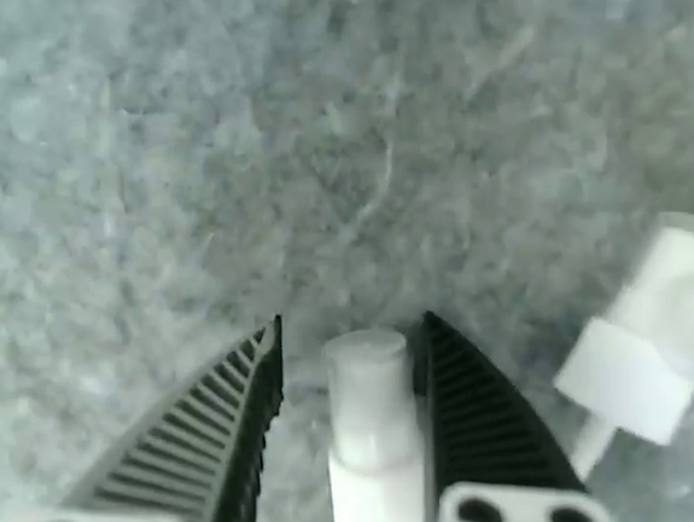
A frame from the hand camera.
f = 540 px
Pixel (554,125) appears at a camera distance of 11.3 centimetres.
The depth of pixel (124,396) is 12.8 centimetres.
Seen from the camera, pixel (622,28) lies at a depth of 10.8 centimetres.
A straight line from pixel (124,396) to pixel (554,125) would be 11.3 centimetres long.
